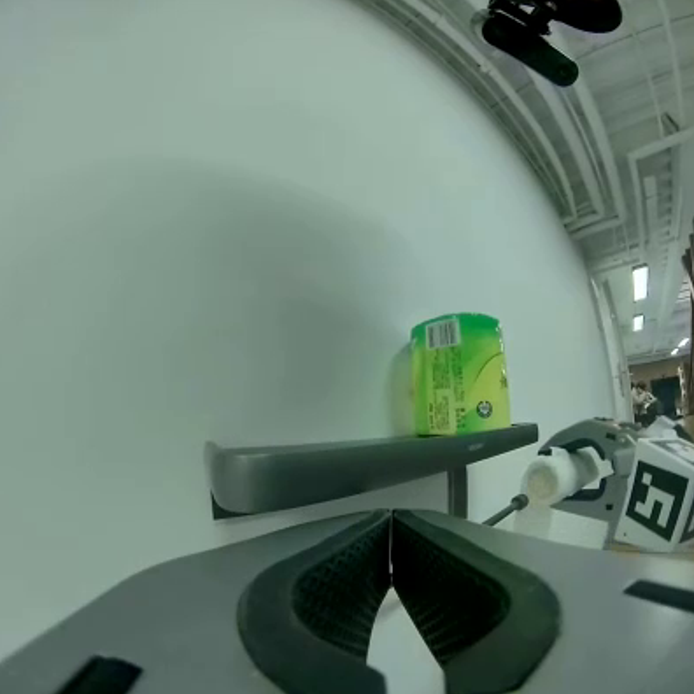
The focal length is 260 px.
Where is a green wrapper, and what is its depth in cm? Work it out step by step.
Location: (456, 375)
Opposite edges: (408, 379), (506, 368)
Span in pixels = √((506 − 408)² + (379 − 368)²) = 99 px
Real span ≈ 8.6 cm
Depth = focal length × real span ÷ span in pixels = 260 × 8.6 ÷ 99 = 22.6 cm
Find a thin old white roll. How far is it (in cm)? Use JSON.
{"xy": [565, 474], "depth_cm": 25.1}
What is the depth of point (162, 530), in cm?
11.7
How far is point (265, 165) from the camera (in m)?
0.190
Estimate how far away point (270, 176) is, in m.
0.192
